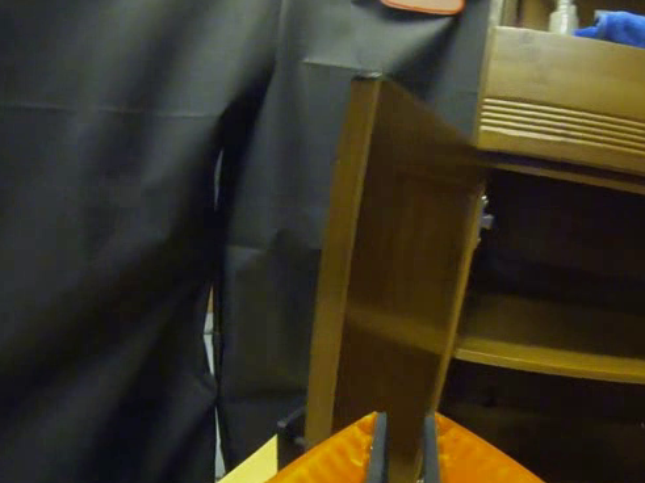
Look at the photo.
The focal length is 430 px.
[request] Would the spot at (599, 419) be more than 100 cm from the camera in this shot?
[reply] No
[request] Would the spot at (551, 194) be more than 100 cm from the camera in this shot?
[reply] No
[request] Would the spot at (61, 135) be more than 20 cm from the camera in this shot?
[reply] Yes
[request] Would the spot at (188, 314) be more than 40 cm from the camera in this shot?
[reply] Yes
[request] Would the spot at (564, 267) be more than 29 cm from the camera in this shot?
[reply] Yes
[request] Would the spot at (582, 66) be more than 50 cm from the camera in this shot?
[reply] No
